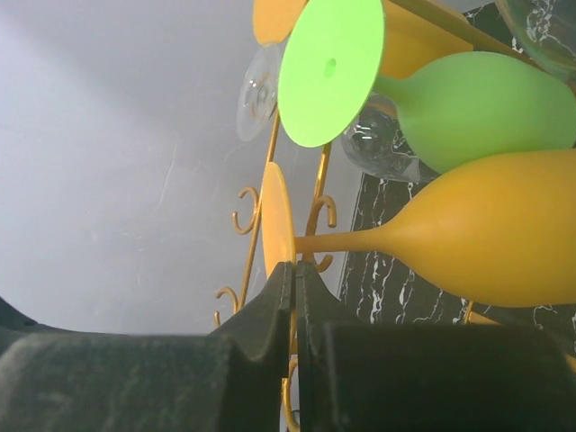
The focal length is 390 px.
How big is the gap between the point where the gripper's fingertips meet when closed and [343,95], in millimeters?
74

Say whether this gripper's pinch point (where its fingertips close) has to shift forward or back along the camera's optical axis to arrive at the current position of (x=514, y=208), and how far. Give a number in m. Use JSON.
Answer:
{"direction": "back", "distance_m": 0.022}

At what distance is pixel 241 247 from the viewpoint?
0.681m

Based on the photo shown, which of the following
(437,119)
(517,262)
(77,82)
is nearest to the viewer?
(517,262)

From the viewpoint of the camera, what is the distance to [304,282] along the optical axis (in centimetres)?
11.6

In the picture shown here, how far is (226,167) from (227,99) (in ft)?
0.358

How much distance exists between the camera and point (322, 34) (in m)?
0.179

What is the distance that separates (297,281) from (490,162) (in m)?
0.085

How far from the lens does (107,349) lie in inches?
1.31

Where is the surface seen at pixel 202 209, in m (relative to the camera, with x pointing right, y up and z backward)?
(-0.139, 0.011, -0.640)

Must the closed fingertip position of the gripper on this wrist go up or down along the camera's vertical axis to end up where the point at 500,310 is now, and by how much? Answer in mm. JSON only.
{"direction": "down", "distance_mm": 89}

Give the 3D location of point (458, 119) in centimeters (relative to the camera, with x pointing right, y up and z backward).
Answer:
(7.7, 4.4, -17.3)

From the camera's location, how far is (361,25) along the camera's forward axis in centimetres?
15.3

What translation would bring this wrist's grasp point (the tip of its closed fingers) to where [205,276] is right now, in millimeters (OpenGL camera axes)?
(-135, -83, -511)

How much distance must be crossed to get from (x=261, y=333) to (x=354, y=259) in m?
0.626

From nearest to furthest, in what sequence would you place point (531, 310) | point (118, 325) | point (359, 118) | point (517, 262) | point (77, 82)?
point (517, 262) → point (359, 118) → point (531, 310) → point (77, 82) → point (118, 325)

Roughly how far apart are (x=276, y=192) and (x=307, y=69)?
0.071m

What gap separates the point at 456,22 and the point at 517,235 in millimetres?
196

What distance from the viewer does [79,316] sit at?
0.583m

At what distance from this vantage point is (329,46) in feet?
0.573

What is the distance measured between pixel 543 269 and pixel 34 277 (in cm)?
61.4

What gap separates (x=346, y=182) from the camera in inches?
28.37

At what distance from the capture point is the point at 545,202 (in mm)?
126

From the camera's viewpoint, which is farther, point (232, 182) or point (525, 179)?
point (232, 182)

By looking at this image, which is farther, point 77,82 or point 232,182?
point 232,182

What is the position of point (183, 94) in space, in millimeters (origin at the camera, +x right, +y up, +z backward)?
(-160, 186, -601)

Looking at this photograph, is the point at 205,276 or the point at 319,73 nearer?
the point at 319,73
